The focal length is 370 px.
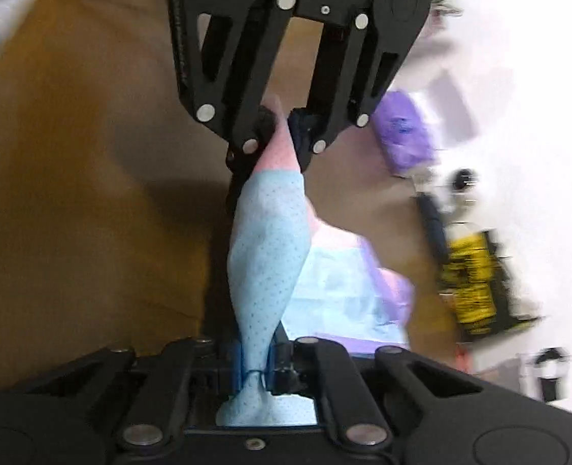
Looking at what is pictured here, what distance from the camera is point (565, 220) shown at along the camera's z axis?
60.5cm

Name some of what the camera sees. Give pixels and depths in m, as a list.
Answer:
- purple bag (403, 132): 0.567 m
- garment (269, 249): 0.130 m

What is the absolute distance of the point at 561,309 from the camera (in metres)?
0.567

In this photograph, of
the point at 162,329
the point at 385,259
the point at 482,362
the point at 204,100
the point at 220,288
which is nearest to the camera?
the point at 204,100

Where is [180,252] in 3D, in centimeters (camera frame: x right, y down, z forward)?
(-4.9, 0.9, 17.2)

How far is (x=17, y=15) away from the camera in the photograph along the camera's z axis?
12.8 centimetres

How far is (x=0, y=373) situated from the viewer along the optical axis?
8.8 centimetres

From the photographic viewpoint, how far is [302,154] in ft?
0.544

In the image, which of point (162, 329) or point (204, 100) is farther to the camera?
point (162, 329)

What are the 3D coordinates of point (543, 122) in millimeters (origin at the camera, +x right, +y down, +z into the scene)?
(575, -240, 674)

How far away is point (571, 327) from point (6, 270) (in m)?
0.784

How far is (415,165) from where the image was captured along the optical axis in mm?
567

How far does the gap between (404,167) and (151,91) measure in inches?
18.11

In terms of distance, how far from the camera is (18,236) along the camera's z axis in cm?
10.9

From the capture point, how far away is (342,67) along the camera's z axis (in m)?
0.143

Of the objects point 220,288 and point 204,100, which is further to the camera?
point 220,288

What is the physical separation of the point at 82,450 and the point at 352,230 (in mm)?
323

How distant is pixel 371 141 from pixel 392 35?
416 millimetres
